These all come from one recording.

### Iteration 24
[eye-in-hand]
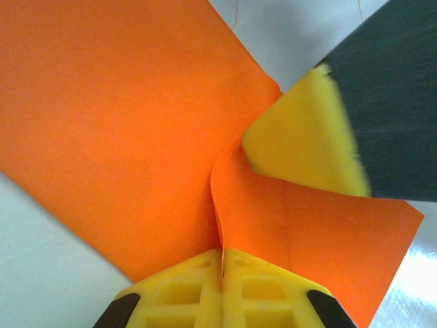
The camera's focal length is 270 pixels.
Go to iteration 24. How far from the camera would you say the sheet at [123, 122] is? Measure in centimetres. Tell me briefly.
8.8 centimeters or so.

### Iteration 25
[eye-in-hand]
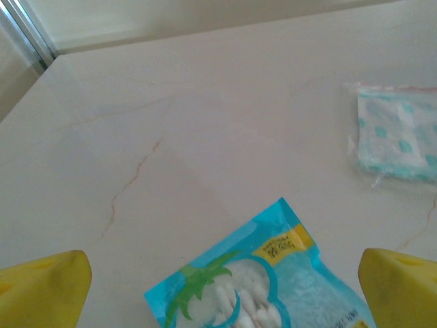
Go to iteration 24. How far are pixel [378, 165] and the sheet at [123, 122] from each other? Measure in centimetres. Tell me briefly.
About 7.5 centimeters, straight-line.
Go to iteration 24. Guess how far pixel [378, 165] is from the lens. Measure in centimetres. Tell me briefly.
It's 6.4 centimeters away.
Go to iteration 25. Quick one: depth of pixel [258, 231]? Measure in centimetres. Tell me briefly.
15.5 centimeters from the camera.
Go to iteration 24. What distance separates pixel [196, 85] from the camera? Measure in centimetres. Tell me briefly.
That's 10.4 centimeters.
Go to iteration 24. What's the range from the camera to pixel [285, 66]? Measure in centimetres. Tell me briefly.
Somewhere near 13.2 centimeters.
